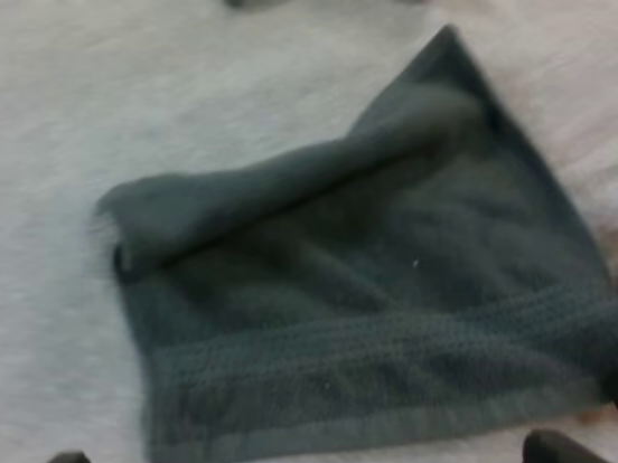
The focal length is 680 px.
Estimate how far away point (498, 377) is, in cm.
35.7
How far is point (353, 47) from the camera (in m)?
0.44
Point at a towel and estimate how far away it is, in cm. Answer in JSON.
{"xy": [361, 326], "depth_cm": 35.8}
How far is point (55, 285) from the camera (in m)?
0.34
